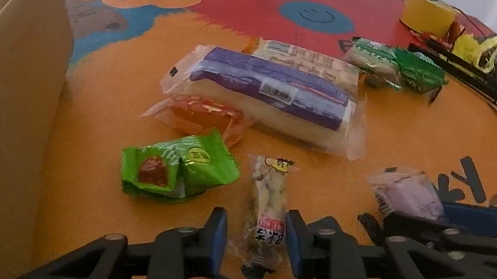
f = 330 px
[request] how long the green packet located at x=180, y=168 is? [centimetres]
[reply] 6.0 centimetres
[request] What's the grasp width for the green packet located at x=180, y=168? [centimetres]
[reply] 3.1 centimetres
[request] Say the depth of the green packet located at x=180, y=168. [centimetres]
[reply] 16.1 centimetres
